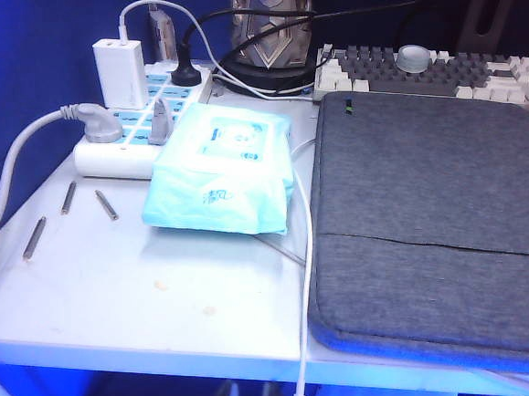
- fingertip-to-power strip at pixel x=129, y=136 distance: 0.387 meters
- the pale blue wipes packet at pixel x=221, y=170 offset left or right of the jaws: left by 0.052 meters
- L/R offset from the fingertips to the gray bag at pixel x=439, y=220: right by 0.136 meters
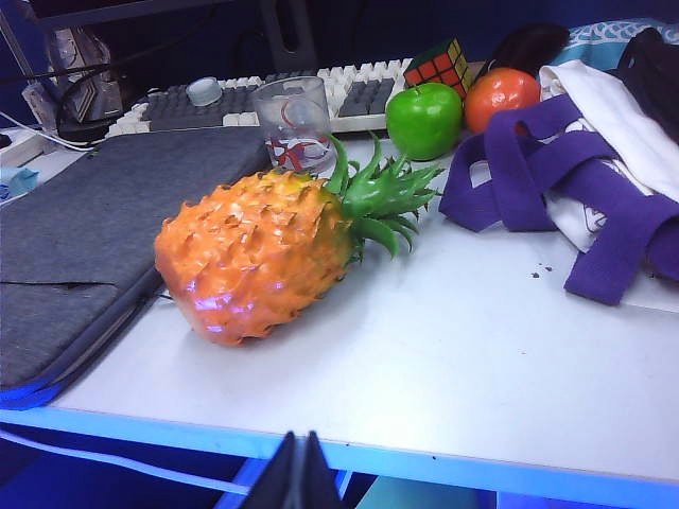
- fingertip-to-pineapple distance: 0.203 meters
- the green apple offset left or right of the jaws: right by 0.081 meters
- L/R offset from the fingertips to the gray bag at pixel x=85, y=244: left by 0.238 meters
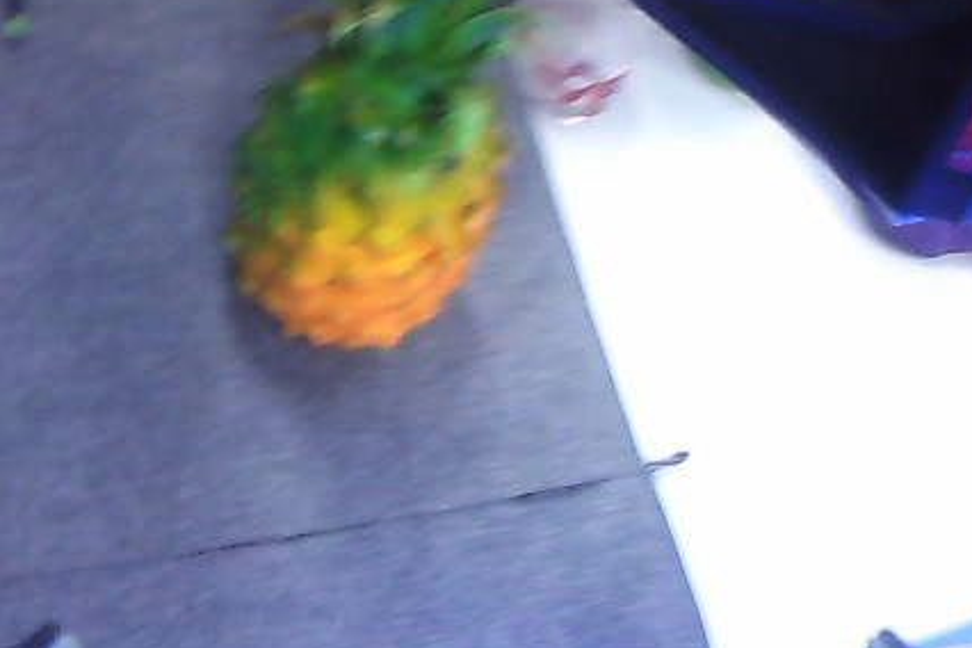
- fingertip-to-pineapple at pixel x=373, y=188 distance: 0.275 meters
